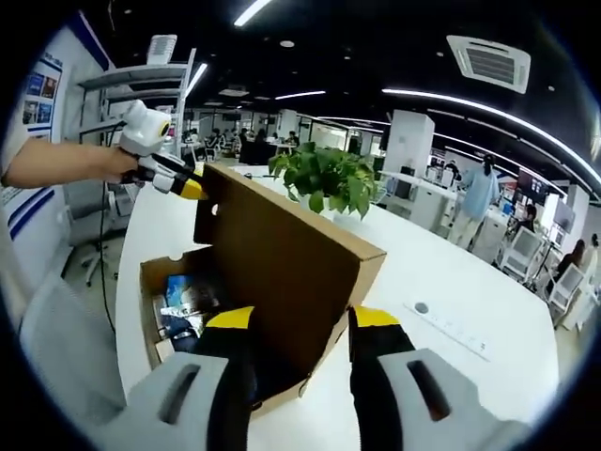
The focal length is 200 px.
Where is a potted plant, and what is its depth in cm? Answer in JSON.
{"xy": [334, 178], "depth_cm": 57.9}
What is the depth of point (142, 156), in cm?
21.1
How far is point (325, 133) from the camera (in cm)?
580.4
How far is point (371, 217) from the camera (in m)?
0.892
